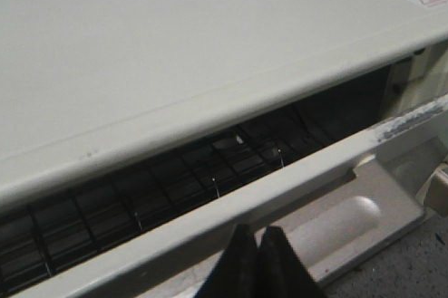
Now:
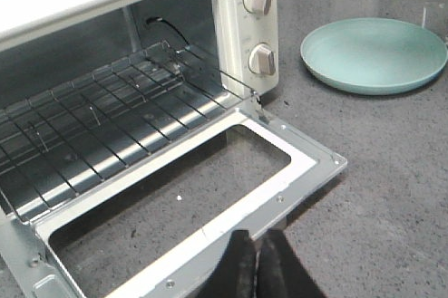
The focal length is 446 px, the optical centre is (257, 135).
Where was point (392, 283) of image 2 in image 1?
out of view
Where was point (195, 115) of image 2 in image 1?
hidden
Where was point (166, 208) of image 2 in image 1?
out of view
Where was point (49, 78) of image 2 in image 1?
hidden
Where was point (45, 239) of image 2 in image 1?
out of view
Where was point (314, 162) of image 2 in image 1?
out of view
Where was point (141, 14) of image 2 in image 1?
hidden
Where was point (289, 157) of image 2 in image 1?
out of view
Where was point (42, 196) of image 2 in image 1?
out of view
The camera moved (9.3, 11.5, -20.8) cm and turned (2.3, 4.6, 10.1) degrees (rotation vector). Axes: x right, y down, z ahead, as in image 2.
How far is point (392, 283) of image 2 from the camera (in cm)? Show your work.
Match in image 1: out of view, so can't triangulate
Depth ~ 36.7 cm
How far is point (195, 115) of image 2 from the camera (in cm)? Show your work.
Match in image 1: hidden, so can't triangulate
Depth ~ 49.8 cm
